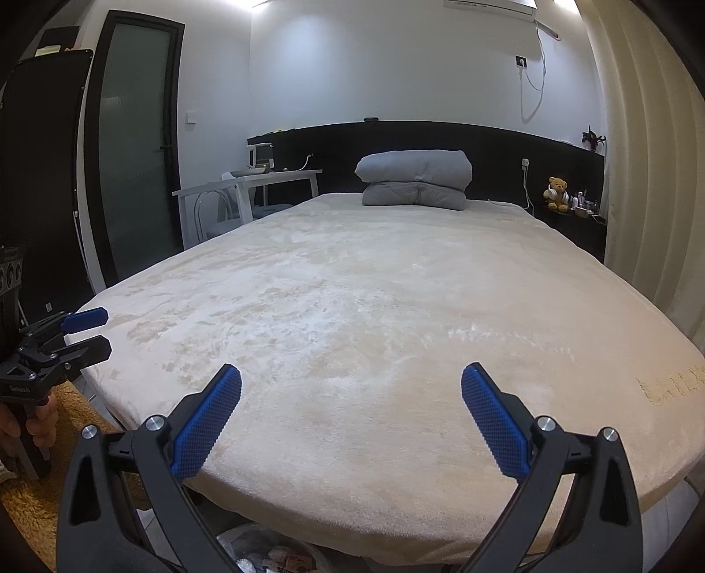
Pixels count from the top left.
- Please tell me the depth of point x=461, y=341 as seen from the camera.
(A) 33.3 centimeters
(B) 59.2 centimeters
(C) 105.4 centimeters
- A
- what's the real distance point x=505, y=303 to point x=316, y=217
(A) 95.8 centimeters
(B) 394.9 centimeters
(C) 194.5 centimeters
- A
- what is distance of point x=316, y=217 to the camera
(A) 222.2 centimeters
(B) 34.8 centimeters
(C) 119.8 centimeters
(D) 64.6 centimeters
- C
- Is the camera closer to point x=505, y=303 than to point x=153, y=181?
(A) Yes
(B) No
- A
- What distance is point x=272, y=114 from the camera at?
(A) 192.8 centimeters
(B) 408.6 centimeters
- A
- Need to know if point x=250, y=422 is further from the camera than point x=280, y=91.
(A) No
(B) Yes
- A
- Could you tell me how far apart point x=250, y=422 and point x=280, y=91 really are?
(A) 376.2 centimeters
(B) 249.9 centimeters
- B
